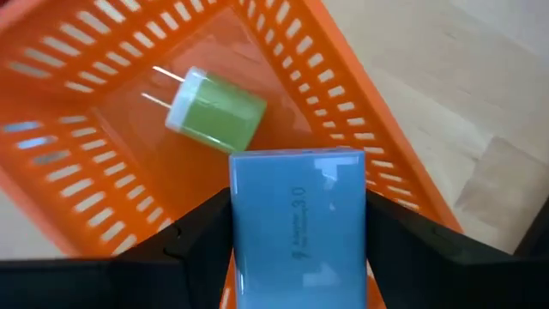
the light-blue flat rectangular packet lateral offset relative to the gripper - 0.3cm left.
L/R of the green-and-white plug-like block w.r.t. gripper - Left.
the green-and-white plug-like block depth estimate - 12.4cm.
Own-frame vertical end effector shift toward the green-and-white plug-like block - Up.
